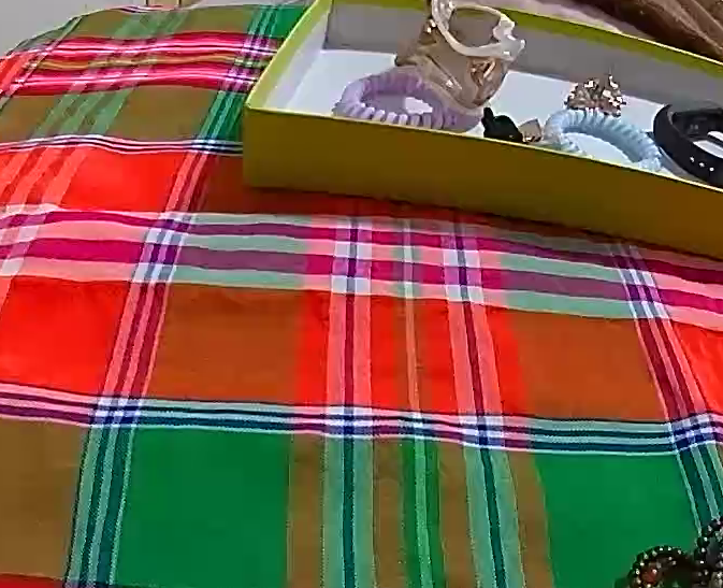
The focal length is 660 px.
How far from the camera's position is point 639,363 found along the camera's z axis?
0.196 m

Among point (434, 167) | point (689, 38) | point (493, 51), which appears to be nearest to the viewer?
point (434, 167)

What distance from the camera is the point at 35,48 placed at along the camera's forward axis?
1.130 ft

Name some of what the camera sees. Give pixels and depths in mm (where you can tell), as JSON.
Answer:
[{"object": "plaid cloth", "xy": [210, 491], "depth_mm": 159}, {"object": "dark beaded bracelet", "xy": [720, 577]}]

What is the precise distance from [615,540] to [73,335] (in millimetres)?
167

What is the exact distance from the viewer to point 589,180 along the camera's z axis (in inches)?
8.88

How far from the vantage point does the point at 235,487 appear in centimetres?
16.0

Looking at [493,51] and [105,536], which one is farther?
[493,51]

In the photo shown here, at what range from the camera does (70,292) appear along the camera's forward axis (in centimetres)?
20.3

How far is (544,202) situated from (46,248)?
179 mm

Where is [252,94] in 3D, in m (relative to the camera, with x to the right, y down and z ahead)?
(-0.042, -0.073, 0.235)

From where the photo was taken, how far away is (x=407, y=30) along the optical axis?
34.4 cm

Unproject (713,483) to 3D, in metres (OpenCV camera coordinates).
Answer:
(0.099, 0.052, 0.162)

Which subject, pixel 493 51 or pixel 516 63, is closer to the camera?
pixel 493 51

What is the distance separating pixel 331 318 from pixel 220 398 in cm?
4.2

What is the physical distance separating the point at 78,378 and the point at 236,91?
174 millimetres

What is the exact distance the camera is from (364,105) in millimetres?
282

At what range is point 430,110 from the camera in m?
0.299
